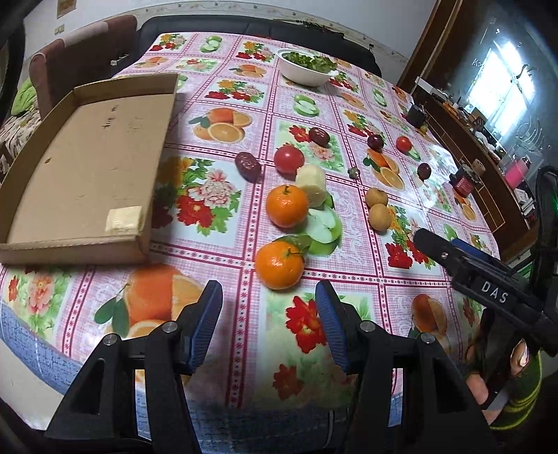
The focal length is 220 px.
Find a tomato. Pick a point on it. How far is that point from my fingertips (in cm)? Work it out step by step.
Where the fingertips would meet: pixel (268, 285), depth ≈ 13.1 cm
Tomato: pixel (289, 159), depth ≈ 20.5 cm
Ahead = object depth − fingertip depth = 20.5 − 13.1 = 7.4 cm
Right of the fingertips ≈ 2.1 cm
Down from the fingertips ≈ -10.3 cm
Distance = √(ahead² + right² + down²) = √(7.4² + 2.1² + (-10.3)²) = 12.9 cm
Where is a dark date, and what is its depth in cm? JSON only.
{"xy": [247, 165], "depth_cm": 19.7}
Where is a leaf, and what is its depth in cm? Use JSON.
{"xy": [304, 241], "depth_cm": 15.0}
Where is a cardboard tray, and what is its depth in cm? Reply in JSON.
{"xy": [84, 241], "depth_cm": 9.8}
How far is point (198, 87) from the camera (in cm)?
30.2
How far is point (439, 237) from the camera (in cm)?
12.5
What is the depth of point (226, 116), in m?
0.264
